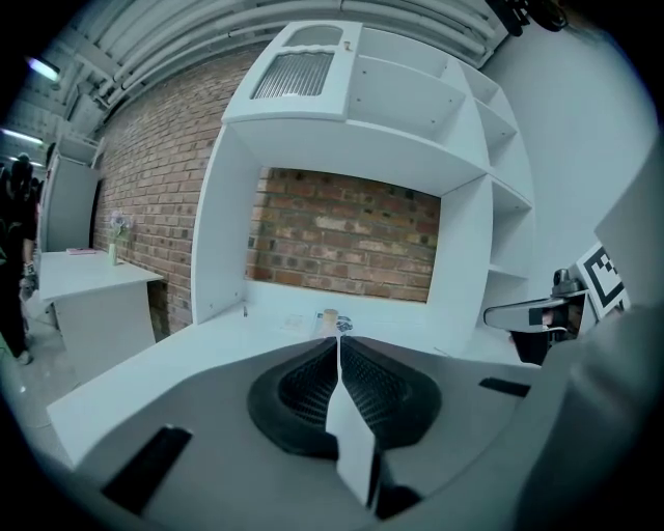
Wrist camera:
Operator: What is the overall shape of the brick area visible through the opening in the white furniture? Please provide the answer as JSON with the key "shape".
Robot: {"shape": "rectangle"}
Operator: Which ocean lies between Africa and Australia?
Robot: The Indian Ocean lies between Africa and Australia.
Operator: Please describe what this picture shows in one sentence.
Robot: A wide-angle view from a gripper shows its dark, ridged fingers in front of a white desk with shelves and a cabinet, set against a brick wall in an indoor space.
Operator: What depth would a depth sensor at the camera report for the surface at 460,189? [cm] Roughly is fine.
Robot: 40 cm
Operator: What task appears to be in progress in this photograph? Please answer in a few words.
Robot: Gripping a thin white object
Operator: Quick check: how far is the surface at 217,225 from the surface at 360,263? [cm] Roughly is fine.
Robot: 49 cm
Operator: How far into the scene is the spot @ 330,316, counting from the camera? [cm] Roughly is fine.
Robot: 31 cm
